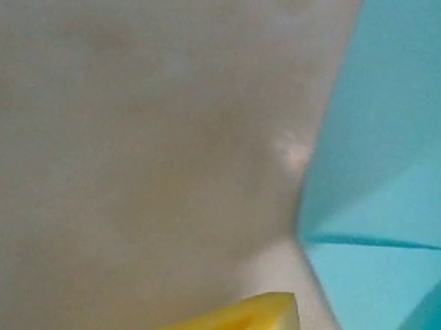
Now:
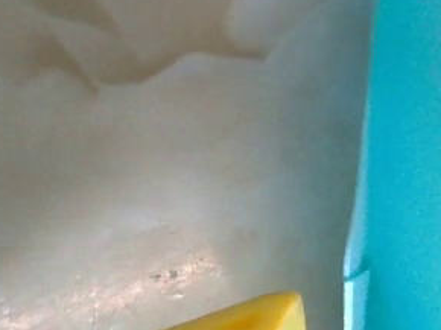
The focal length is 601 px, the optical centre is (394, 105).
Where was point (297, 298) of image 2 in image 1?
on the gripper
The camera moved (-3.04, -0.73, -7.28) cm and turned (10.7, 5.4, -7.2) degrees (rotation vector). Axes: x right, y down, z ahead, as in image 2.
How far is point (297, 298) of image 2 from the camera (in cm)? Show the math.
Same point in image 1: it moves with the camera, so can't triangulate
Depth by eye ≈ 8.9 cm
